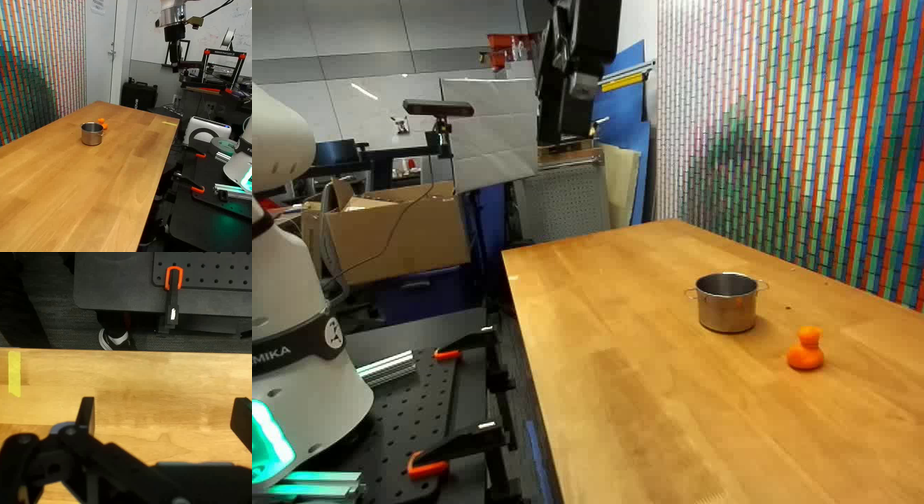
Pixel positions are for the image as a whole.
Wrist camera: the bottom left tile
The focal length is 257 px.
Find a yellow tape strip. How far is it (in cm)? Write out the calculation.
Pixel: (14, 373)
Endpoints: (14, 351), (14, 396)
Span in the image = 396 - 351 = 45 px
Physical span: about 8.9 cm
Distance = focal length * physical span / span in the image = 257 * 8.9 / 45 = 50.8 cm
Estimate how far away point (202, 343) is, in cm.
126.0
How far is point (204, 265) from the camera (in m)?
0.474
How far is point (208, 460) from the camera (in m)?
0.499
